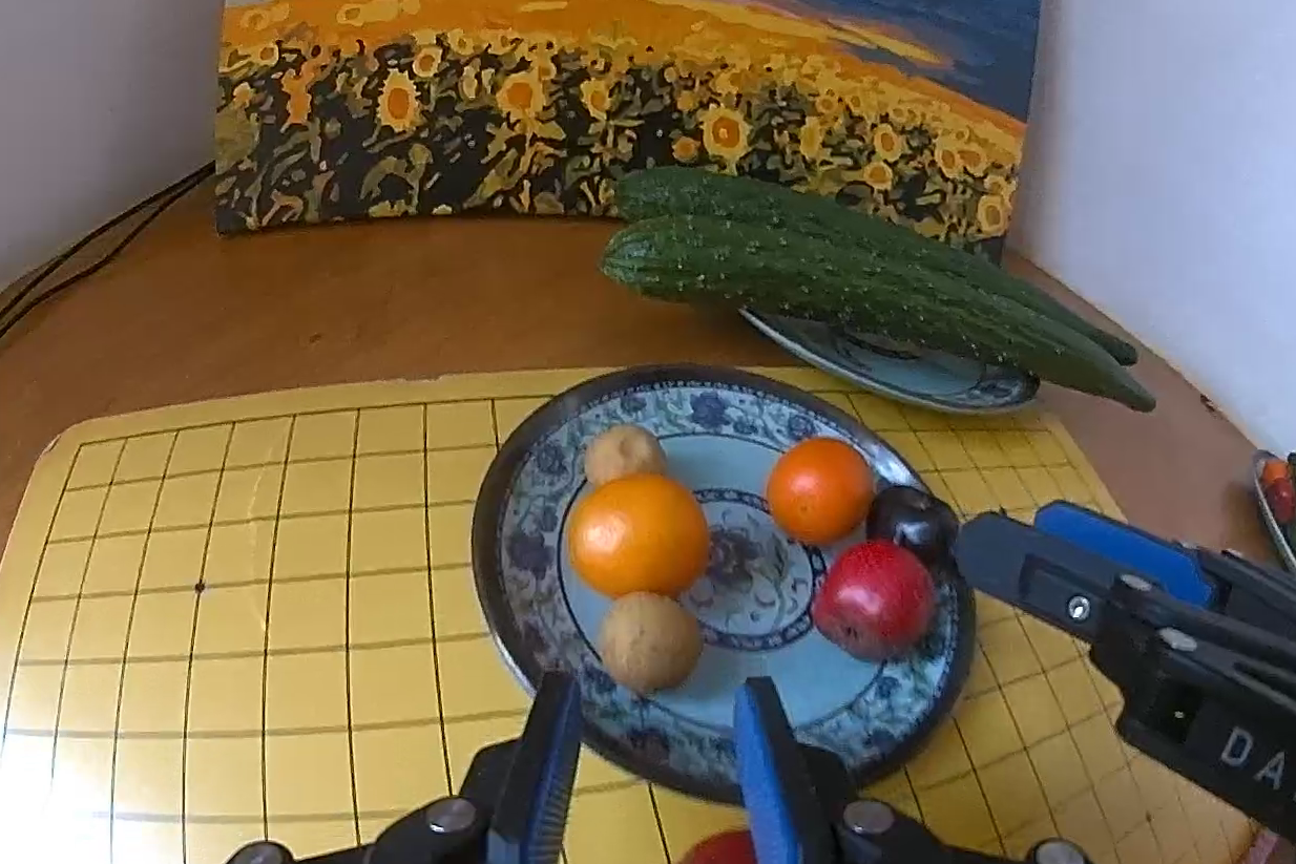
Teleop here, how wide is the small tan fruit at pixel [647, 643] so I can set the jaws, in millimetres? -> Around 24 millimetres across.
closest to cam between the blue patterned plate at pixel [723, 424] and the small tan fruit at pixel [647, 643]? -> The small tan fruit, it seems.
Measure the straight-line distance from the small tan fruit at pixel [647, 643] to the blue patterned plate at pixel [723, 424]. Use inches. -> Roughly 4.1 inches in a straight line.
